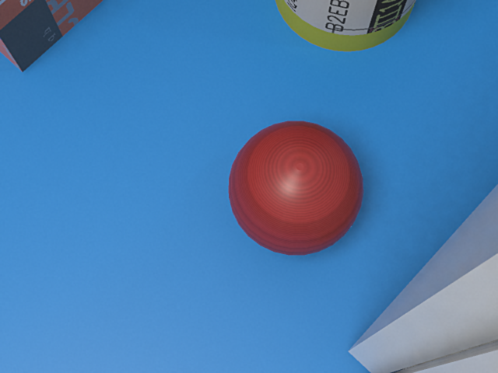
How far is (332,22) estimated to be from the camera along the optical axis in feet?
1.010

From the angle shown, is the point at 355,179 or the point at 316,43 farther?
the point at 316,43

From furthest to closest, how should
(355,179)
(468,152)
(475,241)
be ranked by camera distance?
(468,152) → (355,179) → (475,241)

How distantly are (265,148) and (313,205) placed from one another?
2.7 cm

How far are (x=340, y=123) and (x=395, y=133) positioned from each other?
23 mm

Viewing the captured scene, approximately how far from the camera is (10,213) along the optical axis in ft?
1.012

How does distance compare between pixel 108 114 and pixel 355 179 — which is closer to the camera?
pixel 355 179

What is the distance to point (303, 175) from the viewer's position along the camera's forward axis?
260 millimetres

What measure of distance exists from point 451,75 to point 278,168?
10.9cm

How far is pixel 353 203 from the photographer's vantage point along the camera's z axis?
27.1cm

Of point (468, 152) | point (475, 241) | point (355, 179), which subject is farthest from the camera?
point (468, 152)

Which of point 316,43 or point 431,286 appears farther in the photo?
point 316,43

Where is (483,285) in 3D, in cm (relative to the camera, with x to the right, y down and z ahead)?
(4.1, 1.7, 13.2)

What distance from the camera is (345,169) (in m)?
0.268

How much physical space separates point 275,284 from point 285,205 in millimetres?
51

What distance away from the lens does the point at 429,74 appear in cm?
32.7

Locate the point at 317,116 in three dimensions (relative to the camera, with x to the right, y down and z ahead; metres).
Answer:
(0.029, -0.030, 0.321)

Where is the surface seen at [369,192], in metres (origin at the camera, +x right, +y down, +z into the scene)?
(0.049, 0.002, 0.312)

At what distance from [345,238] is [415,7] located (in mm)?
111

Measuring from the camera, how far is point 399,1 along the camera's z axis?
299 mm

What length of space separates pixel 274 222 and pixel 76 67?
0.122m

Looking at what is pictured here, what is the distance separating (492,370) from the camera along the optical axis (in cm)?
13.5

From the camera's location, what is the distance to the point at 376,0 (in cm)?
29.0
